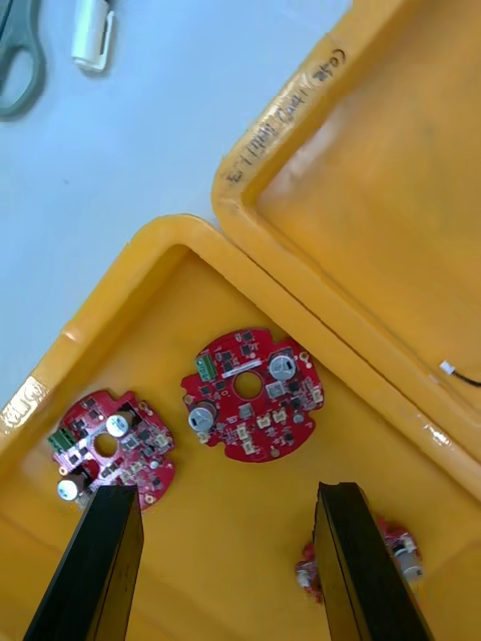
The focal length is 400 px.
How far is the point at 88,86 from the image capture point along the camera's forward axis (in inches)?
9.47

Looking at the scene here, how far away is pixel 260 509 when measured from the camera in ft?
0.971

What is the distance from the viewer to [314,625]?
319mm

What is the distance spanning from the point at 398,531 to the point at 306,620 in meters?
0.117

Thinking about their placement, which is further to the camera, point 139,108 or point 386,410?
point 139,108

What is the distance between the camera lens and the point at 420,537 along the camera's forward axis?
0.969 ft

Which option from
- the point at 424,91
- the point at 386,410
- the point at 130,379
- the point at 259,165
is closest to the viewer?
the point at 259,165

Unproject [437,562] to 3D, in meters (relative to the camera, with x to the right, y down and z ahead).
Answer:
(0.159, 0.194, 0.300)

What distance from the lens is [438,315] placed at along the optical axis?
0.257 metres

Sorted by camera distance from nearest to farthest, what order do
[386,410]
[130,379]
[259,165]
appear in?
[259,165], [386,410], [130,379]

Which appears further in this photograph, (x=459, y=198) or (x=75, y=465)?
(x=75, y=465)

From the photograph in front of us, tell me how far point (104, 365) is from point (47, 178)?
0.130 metres

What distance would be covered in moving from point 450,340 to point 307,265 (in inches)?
5.32

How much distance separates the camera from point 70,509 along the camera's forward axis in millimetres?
307

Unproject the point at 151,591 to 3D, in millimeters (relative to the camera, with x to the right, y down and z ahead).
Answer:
(-65, 231, 320)

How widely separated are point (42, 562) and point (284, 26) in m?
0.413

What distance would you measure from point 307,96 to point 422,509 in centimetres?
29.0

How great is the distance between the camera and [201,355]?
0.857 feet

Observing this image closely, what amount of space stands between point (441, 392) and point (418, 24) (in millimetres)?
207

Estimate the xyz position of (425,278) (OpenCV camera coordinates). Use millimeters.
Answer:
(125, -21, 252)

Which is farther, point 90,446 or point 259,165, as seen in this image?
point 90,446

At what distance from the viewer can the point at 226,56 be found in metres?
0.232

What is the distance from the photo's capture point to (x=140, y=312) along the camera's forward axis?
0.268 metres
